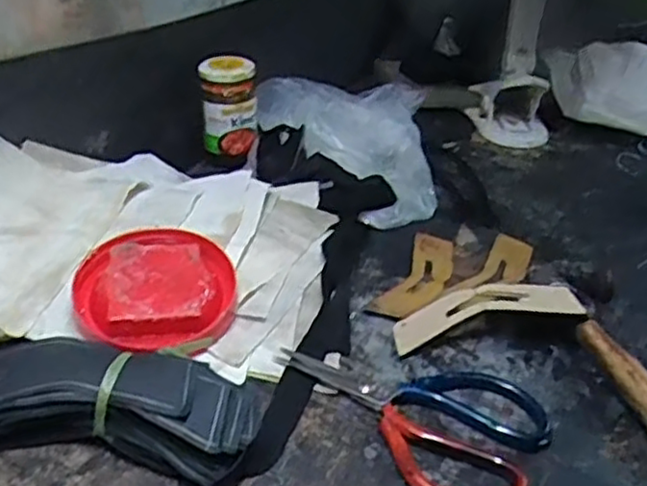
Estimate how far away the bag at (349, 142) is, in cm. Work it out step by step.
Edge pixels: (260, 129), (419, 129)
True size ~ 17.3 cm
Size in pixels = 419 - 260 = 159 px
Focal length ~ 700 px
Distance from the camera = focal length * true size / size in pixels = 700 * 17.3 / 159 = 76.2 cm
